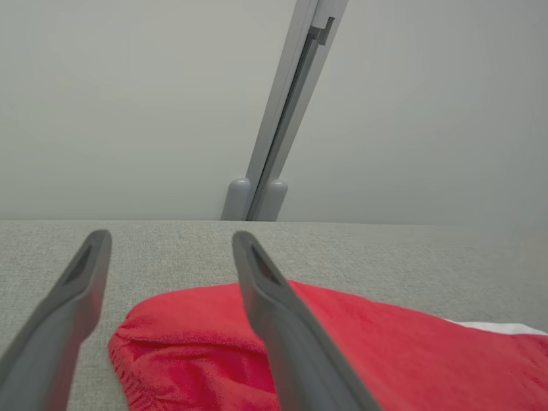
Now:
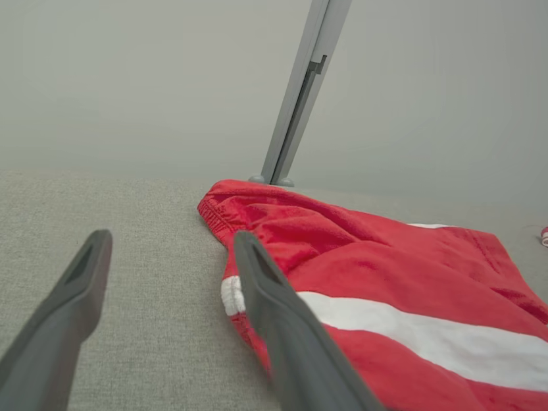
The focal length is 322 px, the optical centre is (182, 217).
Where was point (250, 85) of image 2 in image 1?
[228, 63]
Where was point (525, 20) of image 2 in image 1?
out of view
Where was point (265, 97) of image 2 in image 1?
[249, 78]
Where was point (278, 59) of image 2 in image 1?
[267, 24]
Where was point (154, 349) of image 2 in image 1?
out of view
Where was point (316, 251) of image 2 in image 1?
out of view
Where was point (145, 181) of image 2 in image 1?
[54, 244]
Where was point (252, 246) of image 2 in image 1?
on the gripper
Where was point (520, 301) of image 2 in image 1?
out of view
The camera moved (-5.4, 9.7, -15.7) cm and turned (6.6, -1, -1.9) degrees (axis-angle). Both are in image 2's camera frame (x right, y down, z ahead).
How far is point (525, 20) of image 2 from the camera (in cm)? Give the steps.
Same point in image 1: out of view, so can't triangulate
Estimated depth ≈ 58.3 cm
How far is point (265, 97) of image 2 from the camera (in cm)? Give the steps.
Same point in image 1: (249, 78)
Lens distortion: small
With the camera's turn undone = (249, 78) rotated by (-6.6, 1, 1.9) degrees = (256, 122)
Shift in y = 122 − 97 = 25 px
Pixels from centre = 122 − 217 = -95 px
Depth = (focal length × move down − pixels from centre × move ahead) / shift = (322 × 9.7 − (-95) × (-15.7)) / 25 = (3123.4 − 1491.5) / 25 = 1631.9 / 25 = 65.3 cm
